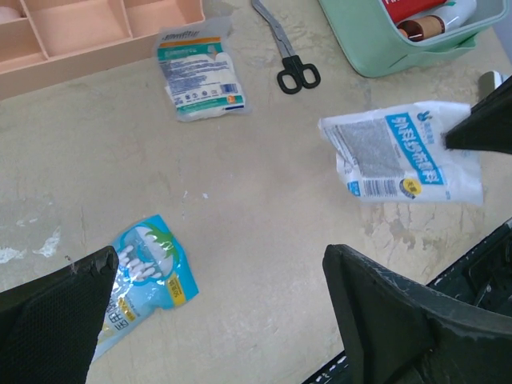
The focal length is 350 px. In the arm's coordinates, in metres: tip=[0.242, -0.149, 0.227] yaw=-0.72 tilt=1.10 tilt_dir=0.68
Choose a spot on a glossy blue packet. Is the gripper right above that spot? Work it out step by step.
Glossy blue packet: at (145, 276)
Where the gripper would land: (167, 267)
Offset right in the picture: about -0.020 m
Offset up in the picture: about -0.009 m
Picture right, in the arm's axes = (cos(yaw), sin(yaw)) = (cos(-0.72), sin(-0.72)) = (0.752, -0.659)
Picture up, in the arm's axes = (-sin(yaw), cos(yaw)) = (0.659, 0.752)
Move = offset right * picture right + offset up * picture up = -0.020 * (0.752, -0.659) + (-0.009) * (0.659, 0.752) = (-0.021, 0.006) m
New position = tip + move = (0.242, -0.149) + (-0.021, 0.006) = (0.221, -0.143) m
Distance to move = sqrt((-0.021)^2 + 0.006^2) = 0.022 m
Lined up (within 0.02 m)? 0.022 >= 0.02, so no
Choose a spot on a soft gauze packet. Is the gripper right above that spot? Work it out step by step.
Soft gauze packet: at (202, 72)
Where the gripper would land: (167, 267)
Offset right in the picture: about 0.025 m
Offset up in the picture: about 0.215 m
Picture right, in the arm's axes = (cos(yaw), sin(yaw)) = (cos(-0.72), sin(-0.72)) = (0.752, -0.659)
Picture up, in the arm's axes = (-sin(yaw), cos(yaw)) = (0.659, 0.752)
Move = offset right * picture right + offset up * picture up = 0.025 * (0.752, -0.659) + 0.215 * (0.659, 0.752) = (0.160, 0.145) m
New position = tip + move = (0.242, -0.149) + (0.160, 0.145) = (0.402, -0.004) m
Distance to move = sqrt(0.160^2 + 0.145^2) = 0.216 m
Lined up (within 0.02 m)? 0.216 >= 0.02, so no
